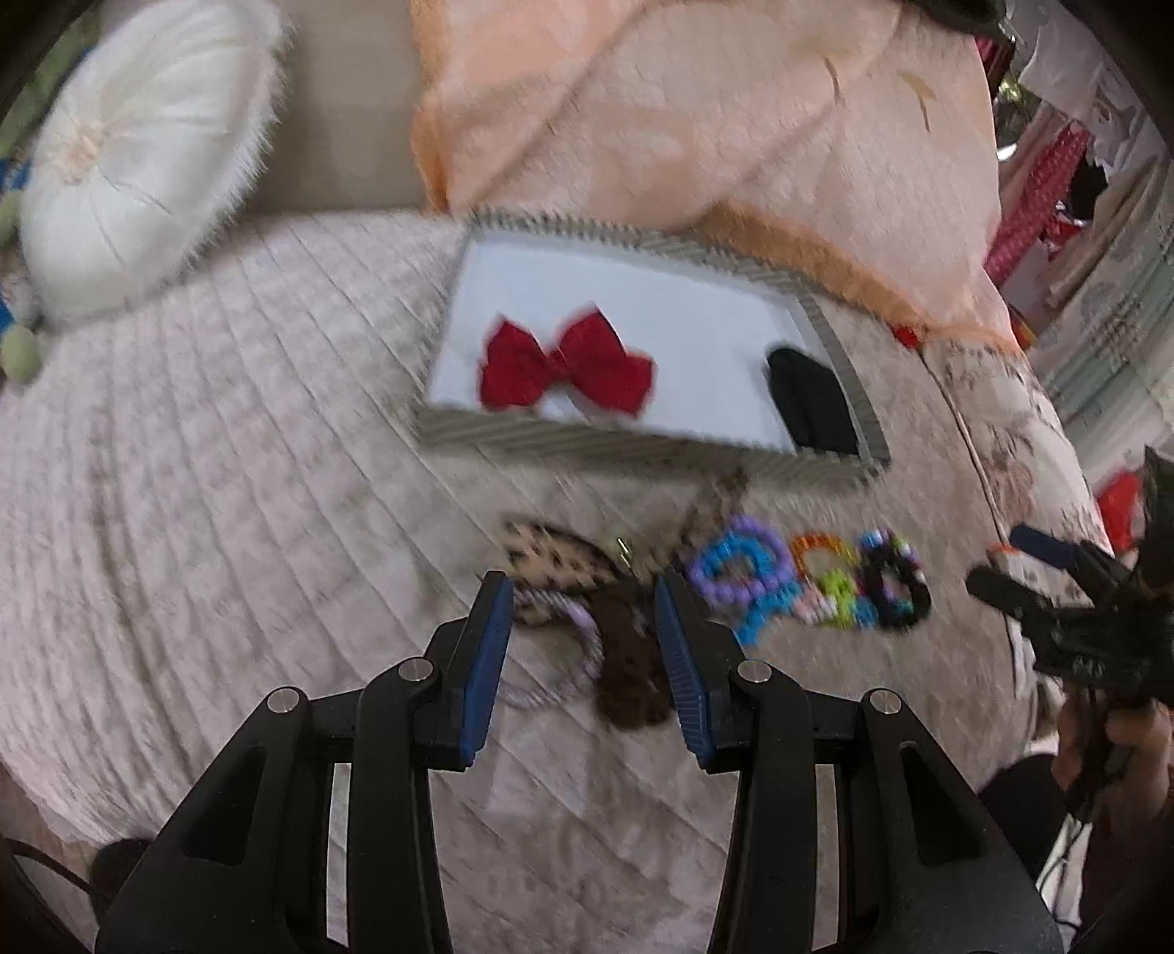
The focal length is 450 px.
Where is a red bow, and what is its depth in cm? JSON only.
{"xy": [588, 356], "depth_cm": 27.6}
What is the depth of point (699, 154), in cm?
33.5
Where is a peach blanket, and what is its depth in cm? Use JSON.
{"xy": [821, 137], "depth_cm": 31.2}
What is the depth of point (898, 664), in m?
0.231
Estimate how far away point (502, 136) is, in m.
0.325
